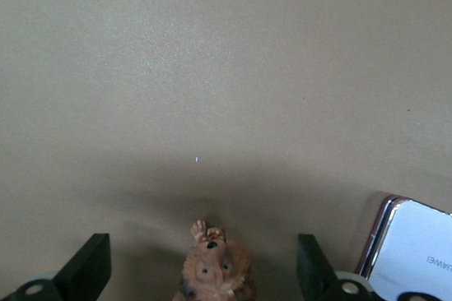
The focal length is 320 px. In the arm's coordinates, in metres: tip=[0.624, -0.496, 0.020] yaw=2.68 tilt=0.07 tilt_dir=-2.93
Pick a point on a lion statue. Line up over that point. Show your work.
Lion statue: pixel (210, 270)
Going straight down, the gripper lands at: (204, 241)
Error right in the picture: about 0.003 m
Error up in the picture: about 0.006 m (measured parallel to the ground, though from here the point appears below the landing spot)
Picture right, in the arm's axes = (cos(yaw), sin(yaw)) = (cos(2.68), sin(2.68)) = (-0.895, 0.445)
Picture up, in the arm's axes = (-sin(yaw), cos(yaw)) = (-0.445, -0.895)
Move = error right * picture right + error up * picture up = 0.003 * (-0.895, 0.445) + 0.006 * (-0.445, -0.895) = (-0.005, -0.004) m
Target = tip + move = (0.624, -0.496) + (-0.005, -0.004) = (0.619, -0.500) m
Distance to move = sqrt((-0.005)^2 + (-0.004)^2) = 0.006 m
Lined up before the move (within 0.02 m)? 0.006 < 0.02, so yes
